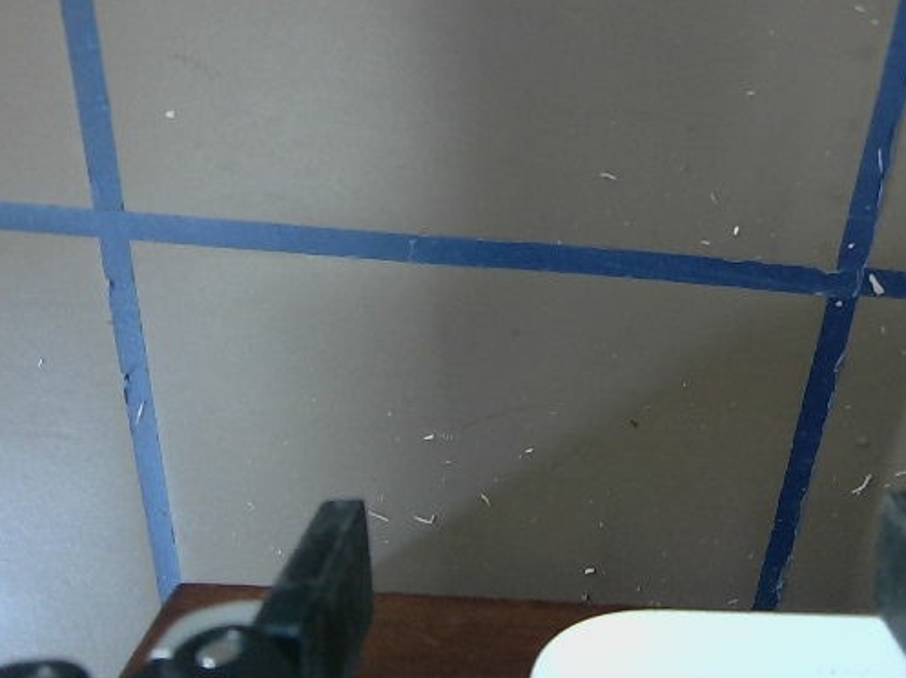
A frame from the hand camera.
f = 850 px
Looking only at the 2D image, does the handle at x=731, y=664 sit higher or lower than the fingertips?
lower
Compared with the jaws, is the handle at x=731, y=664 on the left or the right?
right
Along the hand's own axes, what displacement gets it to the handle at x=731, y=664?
right: 2.7 cm / down: 5.4 cm / forward: 3.0 cm
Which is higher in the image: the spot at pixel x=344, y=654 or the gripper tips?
the gripper tips
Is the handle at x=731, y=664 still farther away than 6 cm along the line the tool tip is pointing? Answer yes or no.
no
